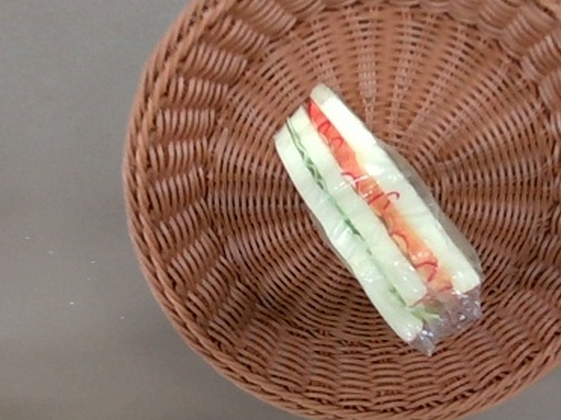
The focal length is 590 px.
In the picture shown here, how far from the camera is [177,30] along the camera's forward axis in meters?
0.317

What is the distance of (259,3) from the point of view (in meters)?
0.322

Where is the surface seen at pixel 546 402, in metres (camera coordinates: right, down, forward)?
(0.194, 0.141, 0.398)

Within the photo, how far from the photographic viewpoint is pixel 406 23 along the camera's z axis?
1.116 feet

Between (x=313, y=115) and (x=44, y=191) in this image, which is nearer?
(x=313, y=115)

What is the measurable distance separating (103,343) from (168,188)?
0.148 meters

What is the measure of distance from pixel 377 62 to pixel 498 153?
0.091 metres

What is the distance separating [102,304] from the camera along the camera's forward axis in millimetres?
427

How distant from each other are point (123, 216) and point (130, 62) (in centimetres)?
9.9

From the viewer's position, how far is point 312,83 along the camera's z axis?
353 millimetres

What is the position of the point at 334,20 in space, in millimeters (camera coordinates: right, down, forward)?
(32, -109, 346)

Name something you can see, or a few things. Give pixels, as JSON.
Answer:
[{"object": "clear wrap", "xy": [377, 216]}]

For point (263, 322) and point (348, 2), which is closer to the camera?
point (348, 2)

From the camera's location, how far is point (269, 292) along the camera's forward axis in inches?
15.49

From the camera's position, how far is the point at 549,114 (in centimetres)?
34.0

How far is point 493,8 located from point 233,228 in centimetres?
20.3

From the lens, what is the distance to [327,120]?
0.315 m

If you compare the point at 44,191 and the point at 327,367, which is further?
the point at 44,191
